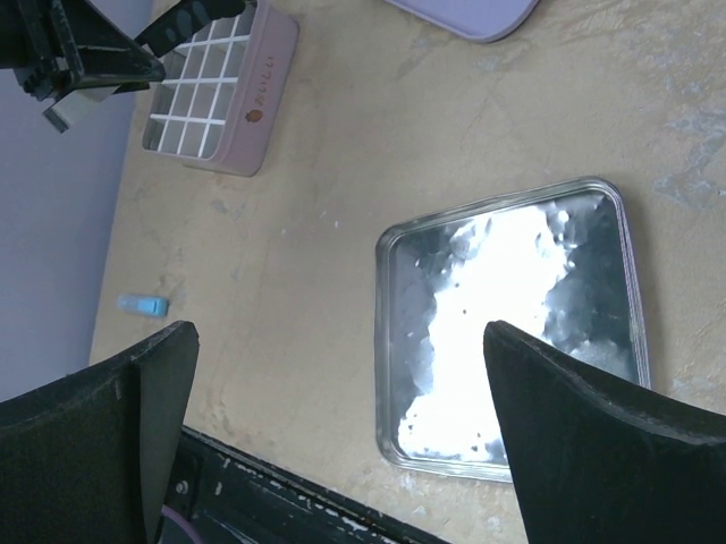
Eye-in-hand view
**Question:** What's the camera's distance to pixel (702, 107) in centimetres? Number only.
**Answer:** 29.2

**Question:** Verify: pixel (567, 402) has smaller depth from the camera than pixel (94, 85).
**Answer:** Yes.

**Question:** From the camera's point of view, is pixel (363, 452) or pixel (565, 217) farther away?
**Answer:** pixel (363, 452)

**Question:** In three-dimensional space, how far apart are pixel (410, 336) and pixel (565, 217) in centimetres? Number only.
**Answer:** 14.1

